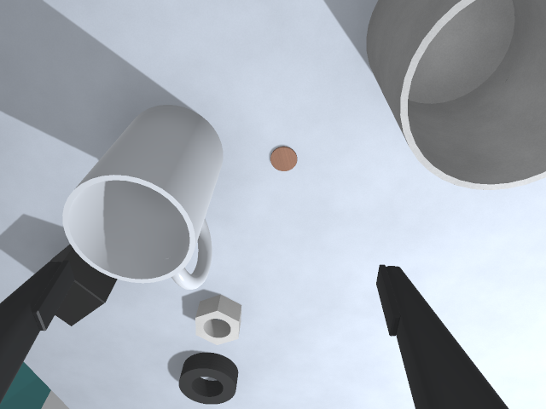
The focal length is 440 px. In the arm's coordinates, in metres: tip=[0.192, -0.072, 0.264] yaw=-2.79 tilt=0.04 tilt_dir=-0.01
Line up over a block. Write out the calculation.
Block: at (83, 289)
Spot straight below the gripper: (266, 80)
Error right in the picture ≈ -0.139 m
Error up in the picture ≈ -0.152 m
Picture right, in the arm's axes = (cos(yaw), sin(yaw)) = (cos(-2.79), sin(-2.79)) = (-0.939, -0.344)
Picture up, in the arm's axes = (-sin(yaw), cos(yaw)) = (0.344, -0.939)
Move = error right * picture right + error up * picture up = -0.139 * (-0.939, -0.344) + (-0.152) * (0.344, -0.939) = (0.078, 0.191) m
New position = tip + move = (0.192, -0.072) + (0.078, 0.191) = (0.270, 0.119) m
Distance to move = sqrt(0.078^2 + 0.191^2) = 0.206 m
Lined up already (within 0.02 m)? 0.206 >= 0.02, so no
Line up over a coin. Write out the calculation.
Coin: at (283, 158)
Spot straight below the gripper: (266, 80)
Error right in the picture ≈ 0.013 m
Error up in the picture ≈ -0.056 m
Picture right, in the arm's axes = (cos(yaw), sin(yaw)) = (cos(-2.79), sin(-2.79)) = (-0.939, -0.344)
Picture up, in the arm's axes = (-sin(yaw), cos(yaw)) = (0.344, -0.939)
Move = error right * picture right + error up * picture up = 0.013 * (-0.939, -0.344) + (-0.056) * (0.344, -0.939) = (-0.031, 0.048) m
New position = tip + move = (0.192, -0.072) + (-0.031, 0.048) = (0.161, -0.024) m
Distance to move = sqrt((-0.031)^2 + 0.048^2) = 0.057 m
Lined up already (within 0.02 m)? 0.057 >= 0.02, so no
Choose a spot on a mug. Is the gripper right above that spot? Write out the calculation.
Mug: at (140, 216)
Spot straight below the gripper: (266, 80)
Error right in the picture ≈ -0.083 m
Error up in the picture ≈ -0.082 m
Picture right, in the arm's axes = (cos(yaw), sin(yaw)) = (cos(-2.79), sin(-2.79)) = (-0.939, -0.344)
Picture up, in the arm's axes = (-sin(yaw), cos(yaw)) = (0.344, -0.939)
Move = error right * picture right + error up * picture up = -0.083 * (-0.939, -0.344) + (-0.082) * (0.344, -0.939) = (0.050, 0.106) m
New position = tip + move = (0.192, -0.072) + (0.050, 0.106) = (0.242, 0.034) m
Distance to move = sqrt(0.050^2 + 0.106^2) = 0.117 m
Lined up (within 0.02 m)? 0.117 >= 0.02, so no
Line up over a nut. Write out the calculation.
Nut: at (215, 326)
Spot straight below the gripper: (266, 80)
Error right in the picture ≈ -0.046 m
Error up in the picture ≈ -0.228 m
Picture right, in the arm's axes = (cos(yaw), sin(yaw)) = (cos(-2.79), sin(-2.79)) = (-0.939, -0.344)
Picture up, in the arm's axes = (-sin(yaw), cos(yaw)) = (0.344, -0.939)
Move = error right * picture right + error up * picture up = -0.046 * (-0.939, -0.344) + (-0.228) * (0.344, -0.939) = (-0.035, 0.230) m
New position = tip + move = (0.192, -0.072) + (-0.035, 0.230) = (0.157, 0.158) m
Distance to move = sqrt((-0.035)^2 + 0.230^2) = 0.233 m
Lined up already (within 0.02 m)? 0.233 >= 0.02, so no
